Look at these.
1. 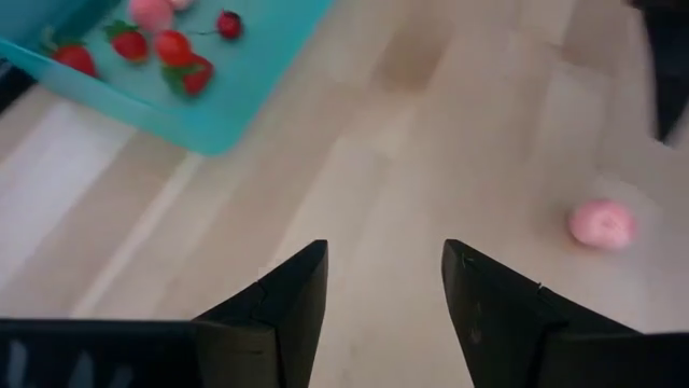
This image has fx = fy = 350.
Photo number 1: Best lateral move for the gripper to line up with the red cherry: left.
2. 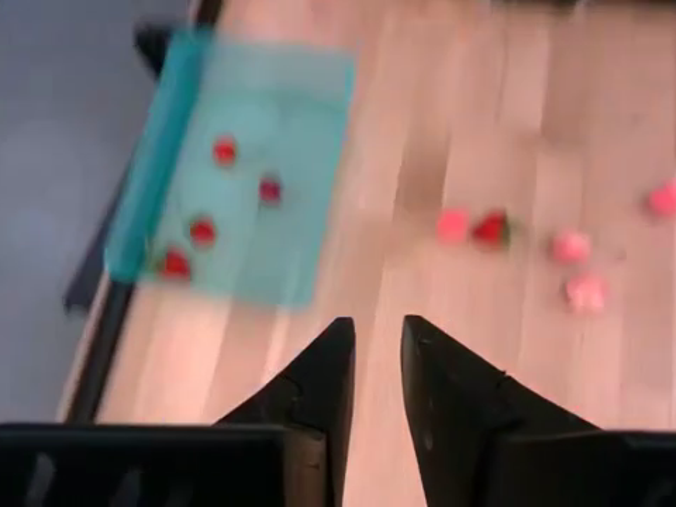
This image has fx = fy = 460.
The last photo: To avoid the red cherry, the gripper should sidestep right.
